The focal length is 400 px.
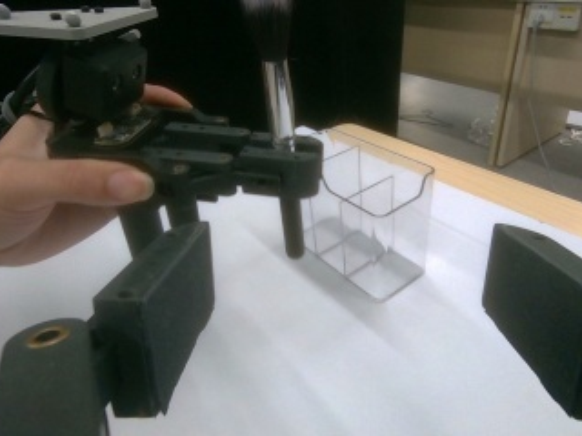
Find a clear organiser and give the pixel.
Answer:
(370, 226)

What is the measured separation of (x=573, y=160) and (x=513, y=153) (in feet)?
0.966

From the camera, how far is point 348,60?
1.174 metres

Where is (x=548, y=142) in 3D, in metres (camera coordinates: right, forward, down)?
(1.303, 1.915, -0.382)

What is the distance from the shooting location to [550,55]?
1.387 m

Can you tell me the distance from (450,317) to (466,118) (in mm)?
2166

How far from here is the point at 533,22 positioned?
4.479ft

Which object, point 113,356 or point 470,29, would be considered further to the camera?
point 470,29

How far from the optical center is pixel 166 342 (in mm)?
74

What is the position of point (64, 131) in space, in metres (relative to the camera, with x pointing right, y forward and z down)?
(-0.113, 0.203, -0.043)

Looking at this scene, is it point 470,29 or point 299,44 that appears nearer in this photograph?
point 299,44

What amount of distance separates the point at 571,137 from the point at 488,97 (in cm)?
61.2

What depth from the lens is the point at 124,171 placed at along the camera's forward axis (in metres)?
0.184

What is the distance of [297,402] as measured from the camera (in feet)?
0.853

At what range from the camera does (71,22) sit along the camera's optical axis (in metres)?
0.171

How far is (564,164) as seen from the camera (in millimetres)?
1738

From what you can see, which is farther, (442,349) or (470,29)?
(470,29)

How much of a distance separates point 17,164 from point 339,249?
0.751ft
